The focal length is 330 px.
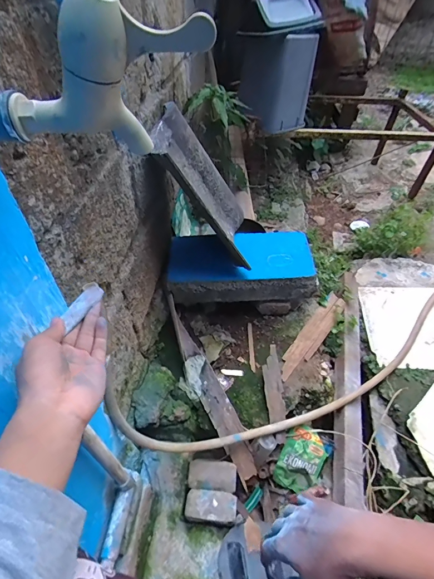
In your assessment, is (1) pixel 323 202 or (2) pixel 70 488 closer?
(2) pixel 70 488

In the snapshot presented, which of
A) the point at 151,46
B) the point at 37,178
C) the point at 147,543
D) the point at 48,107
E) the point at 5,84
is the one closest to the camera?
the point at 151,46

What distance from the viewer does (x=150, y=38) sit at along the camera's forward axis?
0.198 m

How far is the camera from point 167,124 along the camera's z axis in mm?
742

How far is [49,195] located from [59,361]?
0.669ft

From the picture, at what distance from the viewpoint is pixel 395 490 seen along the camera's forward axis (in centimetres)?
68.5

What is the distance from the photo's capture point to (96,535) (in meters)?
0.531

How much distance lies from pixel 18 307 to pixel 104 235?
0.248 meters

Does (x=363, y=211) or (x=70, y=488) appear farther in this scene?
(x=363, y=211)

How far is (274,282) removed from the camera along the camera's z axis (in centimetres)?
85.3

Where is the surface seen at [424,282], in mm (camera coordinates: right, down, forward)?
(653, -22, 1045)

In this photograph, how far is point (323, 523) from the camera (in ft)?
1.044

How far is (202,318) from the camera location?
959mm

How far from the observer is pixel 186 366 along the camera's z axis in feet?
2.761

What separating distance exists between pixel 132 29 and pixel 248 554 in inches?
31.30

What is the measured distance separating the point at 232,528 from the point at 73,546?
21.11 inches

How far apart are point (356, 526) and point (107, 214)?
1.690 ft

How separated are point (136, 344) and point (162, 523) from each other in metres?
0.364

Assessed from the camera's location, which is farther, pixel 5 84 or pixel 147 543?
pixel 147 543

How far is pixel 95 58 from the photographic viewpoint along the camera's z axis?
19.4 cm

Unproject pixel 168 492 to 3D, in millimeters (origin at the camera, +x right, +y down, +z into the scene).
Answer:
(-103, 436, 714)

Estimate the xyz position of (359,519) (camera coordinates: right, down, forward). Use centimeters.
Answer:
(12.7, 20.6, 29.8)

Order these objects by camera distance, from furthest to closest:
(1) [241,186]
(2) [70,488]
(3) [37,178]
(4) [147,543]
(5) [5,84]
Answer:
(1) [241,186]
(4) [147,543]
(2) [70,488]
(3) [37,178]
(5) [5,84]
